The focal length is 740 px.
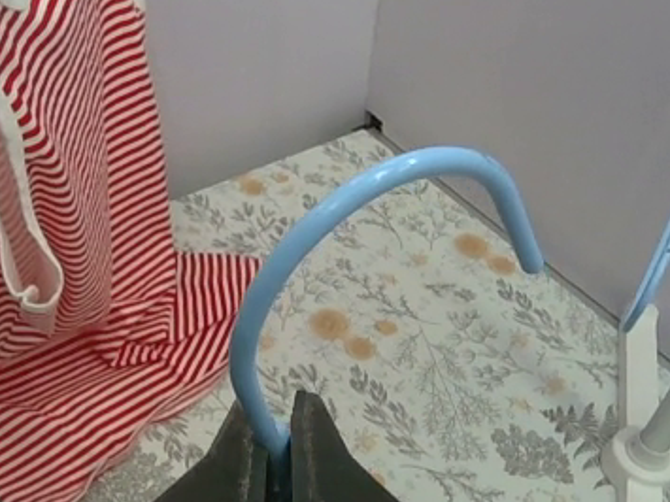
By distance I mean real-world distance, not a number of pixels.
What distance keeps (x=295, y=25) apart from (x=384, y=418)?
460mm

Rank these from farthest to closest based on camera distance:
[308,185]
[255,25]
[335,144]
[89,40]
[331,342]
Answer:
[335,144], [308,185], [255,25], [331,342], [89,40]

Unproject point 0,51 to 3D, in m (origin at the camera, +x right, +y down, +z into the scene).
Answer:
(-0.163, -0.097, 0.359)

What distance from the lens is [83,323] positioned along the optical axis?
23.23 inches

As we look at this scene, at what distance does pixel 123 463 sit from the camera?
58.7 centimetres

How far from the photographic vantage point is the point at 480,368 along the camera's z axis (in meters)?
0.703

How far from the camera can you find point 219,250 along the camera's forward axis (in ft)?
2.583

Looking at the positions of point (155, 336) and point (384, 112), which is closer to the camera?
point (155, 336)

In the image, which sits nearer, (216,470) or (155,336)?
(216,470)

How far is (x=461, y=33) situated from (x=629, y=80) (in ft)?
0.673

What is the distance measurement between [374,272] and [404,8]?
12.81 inches

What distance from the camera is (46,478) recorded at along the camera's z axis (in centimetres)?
55.4

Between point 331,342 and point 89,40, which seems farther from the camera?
point 331,342

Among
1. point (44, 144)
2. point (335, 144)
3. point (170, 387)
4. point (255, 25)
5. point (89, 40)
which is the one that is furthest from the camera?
point (335, 144)

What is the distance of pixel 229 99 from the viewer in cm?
85.9

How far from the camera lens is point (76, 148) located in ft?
1.598

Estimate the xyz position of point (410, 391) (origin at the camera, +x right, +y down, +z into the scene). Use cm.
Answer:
(6.8, 12.9, 67.4)

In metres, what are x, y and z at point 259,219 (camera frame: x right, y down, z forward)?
(-0.085, -0.034, 0.828)

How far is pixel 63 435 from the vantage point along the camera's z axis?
57.9cm

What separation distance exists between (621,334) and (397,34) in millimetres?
437

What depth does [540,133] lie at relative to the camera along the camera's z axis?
79.8 centimetres

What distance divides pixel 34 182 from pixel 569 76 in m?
0.534

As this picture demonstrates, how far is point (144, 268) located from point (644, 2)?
19.46 inches
